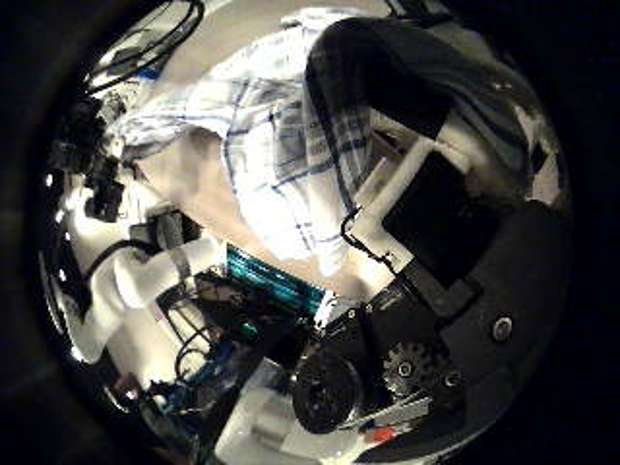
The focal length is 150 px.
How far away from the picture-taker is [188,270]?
0.326 m

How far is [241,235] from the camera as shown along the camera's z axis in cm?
27.5

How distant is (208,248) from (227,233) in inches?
6.75

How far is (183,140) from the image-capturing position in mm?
281

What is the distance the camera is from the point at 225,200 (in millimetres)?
268

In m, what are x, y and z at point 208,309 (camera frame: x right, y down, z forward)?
(-0.292, 0.243, 0.356)

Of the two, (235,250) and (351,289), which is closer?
(351,289)

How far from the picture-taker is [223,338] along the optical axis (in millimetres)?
257

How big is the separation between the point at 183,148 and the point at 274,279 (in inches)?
17.64

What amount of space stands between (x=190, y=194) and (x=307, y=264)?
0.337 metres

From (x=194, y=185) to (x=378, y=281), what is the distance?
0.436 m

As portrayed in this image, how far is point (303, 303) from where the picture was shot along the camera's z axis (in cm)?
37.9

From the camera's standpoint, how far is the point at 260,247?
26.5 centimetres

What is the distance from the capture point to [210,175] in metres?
0.268

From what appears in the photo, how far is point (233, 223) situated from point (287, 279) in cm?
20.6

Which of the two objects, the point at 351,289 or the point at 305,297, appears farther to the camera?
the point at 305,297

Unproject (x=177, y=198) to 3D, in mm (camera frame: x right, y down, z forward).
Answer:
(-378, -89, 341)

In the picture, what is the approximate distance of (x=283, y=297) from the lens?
15.65 inches

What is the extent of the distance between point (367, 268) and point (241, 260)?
359 millimetres

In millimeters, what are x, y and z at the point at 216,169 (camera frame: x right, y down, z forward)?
(-182, -121, 259)
